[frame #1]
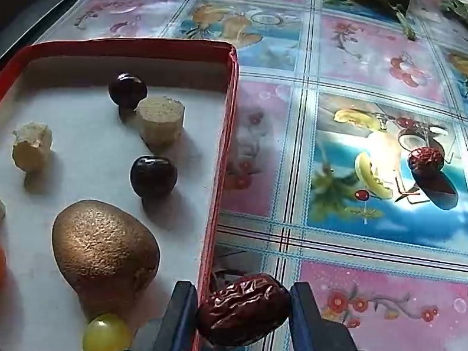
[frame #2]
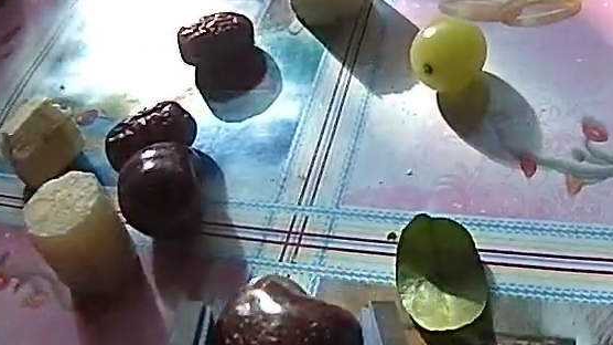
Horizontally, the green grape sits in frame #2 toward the right.
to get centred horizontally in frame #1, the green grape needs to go right.
